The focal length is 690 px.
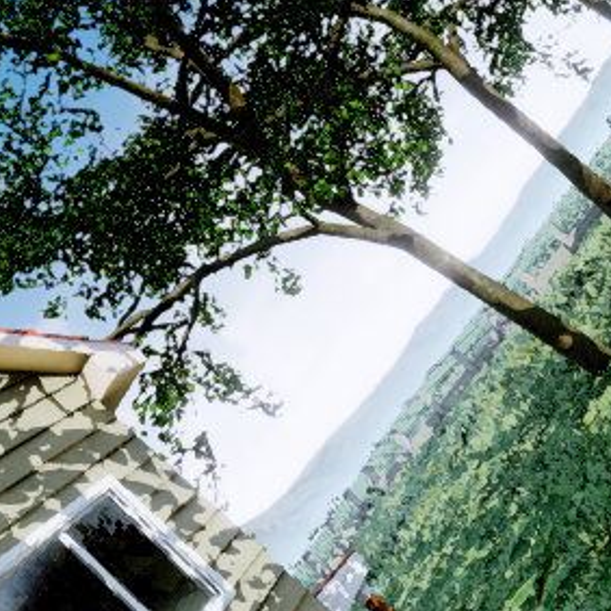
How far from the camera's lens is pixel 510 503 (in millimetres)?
17905

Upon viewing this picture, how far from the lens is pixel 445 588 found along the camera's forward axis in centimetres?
1877

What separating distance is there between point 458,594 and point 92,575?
1295 centimetres

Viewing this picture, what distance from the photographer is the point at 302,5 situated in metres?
16.7

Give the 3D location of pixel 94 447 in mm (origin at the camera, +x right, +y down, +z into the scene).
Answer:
(-1712, 1088, 6506)

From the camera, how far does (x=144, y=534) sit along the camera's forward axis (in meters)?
6.20

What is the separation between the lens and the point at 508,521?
669 inches

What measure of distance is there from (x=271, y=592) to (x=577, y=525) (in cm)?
831

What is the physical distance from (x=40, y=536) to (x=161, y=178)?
1607 centimetres

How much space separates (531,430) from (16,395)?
16.5 m

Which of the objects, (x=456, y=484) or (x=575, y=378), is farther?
(x=456, y=484)

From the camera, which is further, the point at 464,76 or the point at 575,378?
the point at 464,76

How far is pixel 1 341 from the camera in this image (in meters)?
6.45

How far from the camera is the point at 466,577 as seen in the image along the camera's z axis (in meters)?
17.6

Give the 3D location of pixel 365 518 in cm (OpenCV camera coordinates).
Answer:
(418, 1271, 4708)

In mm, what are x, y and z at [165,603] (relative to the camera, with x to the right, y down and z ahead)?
(-958, 2086, 5866)

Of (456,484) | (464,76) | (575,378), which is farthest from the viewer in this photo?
(456,484)

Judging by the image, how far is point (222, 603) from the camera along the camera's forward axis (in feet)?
19.8

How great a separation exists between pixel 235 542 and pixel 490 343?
36585mm

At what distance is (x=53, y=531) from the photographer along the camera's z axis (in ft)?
18.9

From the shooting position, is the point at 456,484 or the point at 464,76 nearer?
the point at 464,76

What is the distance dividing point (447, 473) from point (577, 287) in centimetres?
909

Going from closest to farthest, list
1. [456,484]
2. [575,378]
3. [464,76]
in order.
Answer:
[575,378] → [464,76] → [456,484]
